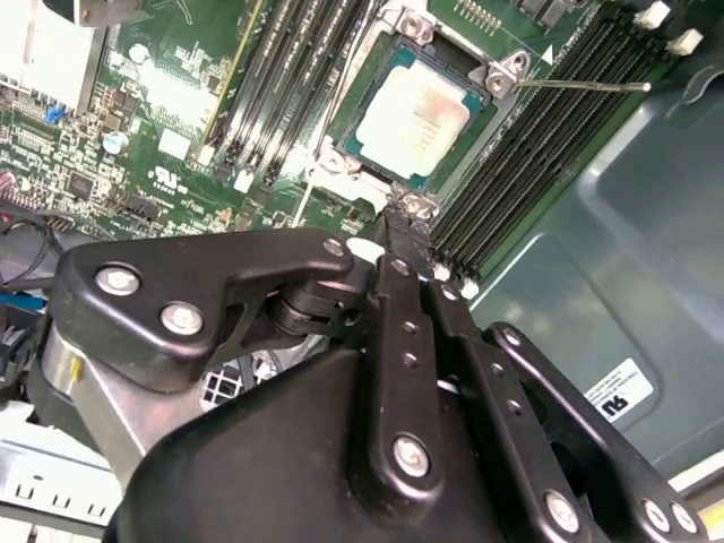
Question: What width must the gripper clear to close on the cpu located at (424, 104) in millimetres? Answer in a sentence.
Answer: A grasp on the cpu located at (424, 104) requires a jaw opening of about 44 mm.

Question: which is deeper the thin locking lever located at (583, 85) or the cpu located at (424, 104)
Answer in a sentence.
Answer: Of the thin locking lever located at (583, 85) and the cpu located at (424, 104), the more remote from the camera is the cpu.

